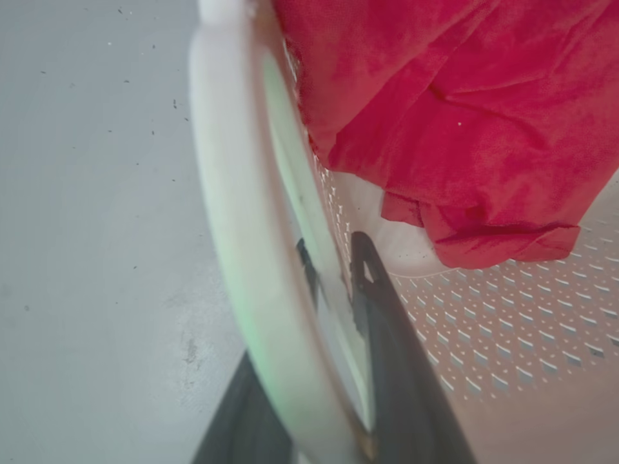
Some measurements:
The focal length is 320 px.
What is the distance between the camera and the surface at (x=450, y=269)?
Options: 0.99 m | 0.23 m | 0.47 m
0.23 m
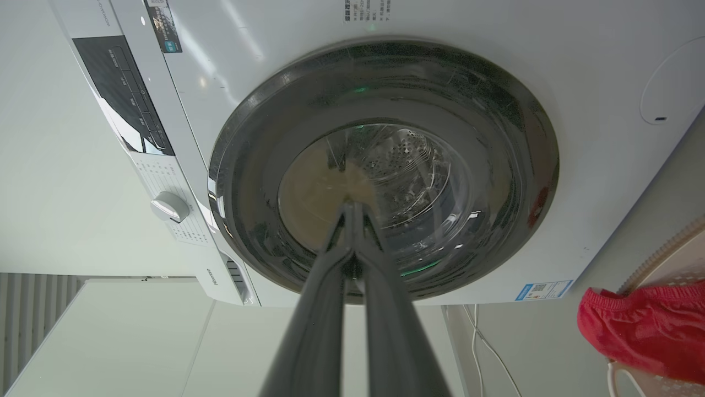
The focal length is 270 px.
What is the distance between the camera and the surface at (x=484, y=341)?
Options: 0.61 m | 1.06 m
1.06 m
